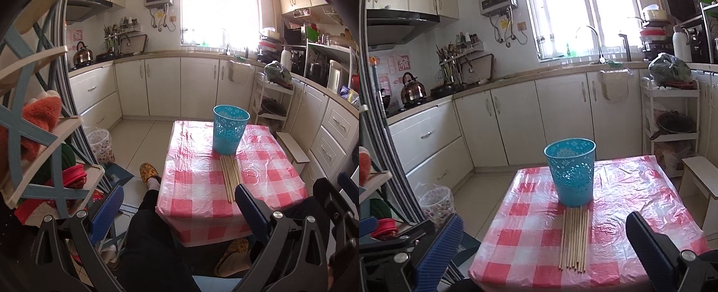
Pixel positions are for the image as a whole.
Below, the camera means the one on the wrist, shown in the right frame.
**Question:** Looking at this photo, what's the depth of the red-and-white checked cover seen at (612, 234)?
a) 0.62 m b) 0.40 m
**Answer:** b) 0.40 m

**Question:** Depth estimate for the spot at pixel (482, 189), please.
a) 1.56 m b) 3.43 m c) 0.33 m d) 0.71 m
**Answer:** a) 1.56 m

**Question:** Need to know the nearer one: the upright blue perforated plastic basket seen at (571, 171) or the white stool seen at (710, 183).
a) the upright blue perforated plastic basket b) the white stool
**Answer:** a) the upright blue perforated plastic basket

